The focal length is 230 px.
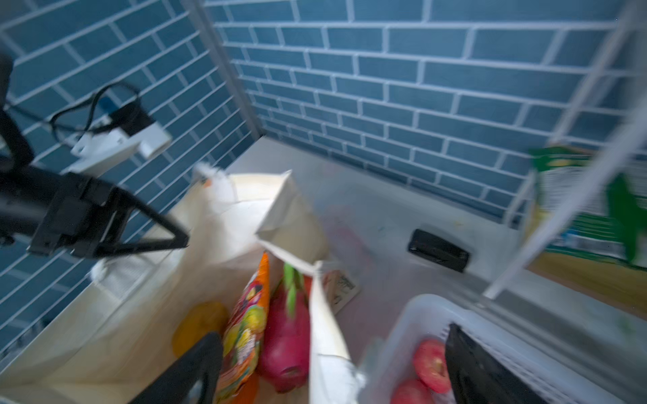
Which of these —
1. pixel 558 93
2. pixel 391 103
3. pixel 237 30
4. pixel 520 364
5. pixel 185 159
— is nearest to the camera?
pixel 520 364

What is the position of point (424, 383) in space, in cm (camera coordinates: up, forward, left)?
(-21.5, 30.3, -12.7)

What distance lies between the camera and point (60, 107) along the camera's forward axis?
0.461 m

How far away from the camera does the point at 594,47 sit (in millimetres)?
252

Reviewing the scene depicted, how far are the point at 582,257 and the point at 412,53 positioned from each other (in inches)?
13.18

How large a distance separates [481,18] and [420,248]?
0.324m

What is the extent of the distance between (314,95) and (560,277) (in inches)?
21.34

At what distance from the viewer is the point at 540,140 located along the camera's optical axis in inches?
13.43

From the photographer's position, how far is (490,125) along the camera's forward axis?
0.370m

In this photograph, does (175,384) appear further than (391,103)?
No

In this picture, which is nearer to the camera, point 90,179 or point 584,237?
point 90,179

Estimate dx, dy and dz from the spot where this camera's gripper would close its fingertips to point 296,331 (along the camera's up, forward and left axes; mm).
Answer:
(-96, 203, 42)

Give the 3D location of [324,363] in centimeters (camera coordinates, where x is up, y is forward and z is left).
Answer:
(-11.9, 19.1, 0.4)

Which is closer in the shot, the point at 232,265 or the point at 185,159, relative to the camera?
the point at 232,265

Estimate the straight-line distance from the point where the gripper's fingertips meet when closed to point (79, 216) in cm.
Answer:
22.8

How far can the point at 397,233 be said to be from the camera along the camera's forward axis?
1.586 feet

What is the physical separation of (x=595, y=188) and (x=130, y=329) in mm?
440

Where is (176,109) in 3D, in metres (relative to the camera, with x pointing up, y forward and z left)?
(0.260, 0.623, 0.416)

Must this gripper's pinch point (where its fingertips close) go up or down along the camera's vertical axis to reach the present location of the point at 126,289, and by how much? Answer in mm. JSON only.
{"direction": "down", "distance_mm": 26}

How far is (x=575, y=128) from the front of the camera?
1.009 feet

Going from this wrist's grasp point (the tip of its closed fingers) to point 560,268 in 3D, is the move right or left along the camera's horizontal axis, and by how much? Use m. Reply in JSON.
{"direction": "right", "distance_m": 0.247}

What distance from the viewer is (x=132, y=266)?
240mm

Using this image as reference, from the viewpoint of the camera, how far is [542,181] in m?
0.283

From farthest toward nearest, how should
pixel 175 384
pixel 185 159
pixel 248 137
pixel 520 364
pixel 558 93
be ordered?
pixel 248 137 > pixel 185 159 > pixel 558 93 > pixel 520 364 > pixel 175 384

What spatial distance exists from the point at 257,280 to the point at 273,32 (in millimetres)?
501

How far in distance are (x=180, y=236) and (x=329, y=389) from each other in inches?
8.07

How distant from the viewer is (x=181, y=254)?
0.900 feet
